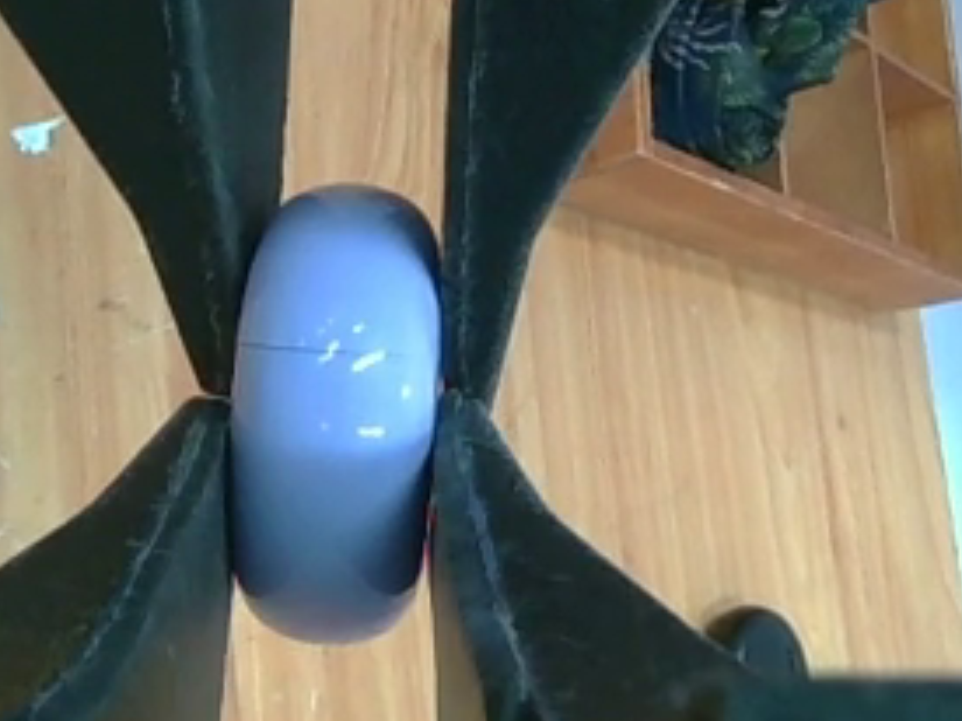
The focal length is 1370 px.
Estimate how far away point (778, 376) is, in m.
0.538
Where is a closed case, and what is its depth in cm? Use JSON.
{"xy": [334, 421], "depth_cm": 12.6}
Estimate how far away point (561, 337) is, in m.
0.441
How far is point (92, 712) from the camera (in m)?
0.071
